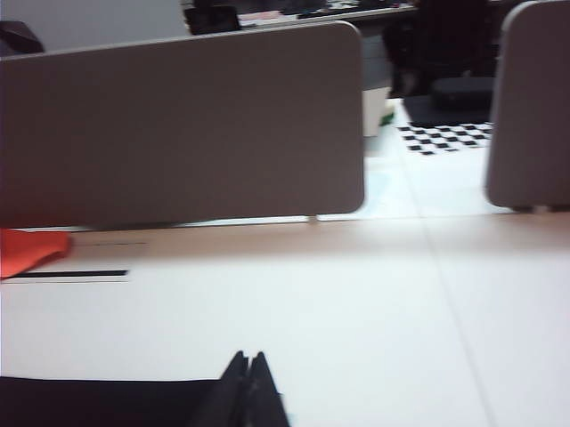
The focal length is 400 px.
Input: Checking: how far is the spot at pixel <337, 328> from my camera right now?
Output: It's 55.1 centimeters away.
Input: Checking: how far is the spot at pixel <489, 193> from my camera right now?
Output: It's 70.2 centimeters away.
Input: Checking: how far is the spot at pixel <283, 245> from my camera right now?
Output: It's 72.8 centimeters away.
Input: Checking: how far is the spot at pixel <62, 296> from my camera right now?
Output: It's 67.4 centimeters away.
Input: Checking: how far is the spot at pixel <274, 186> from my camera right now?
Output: It's 72.3 centimeters away.
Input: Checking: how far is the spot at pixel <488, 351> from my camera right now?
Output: It's 49.4 centimeters away.
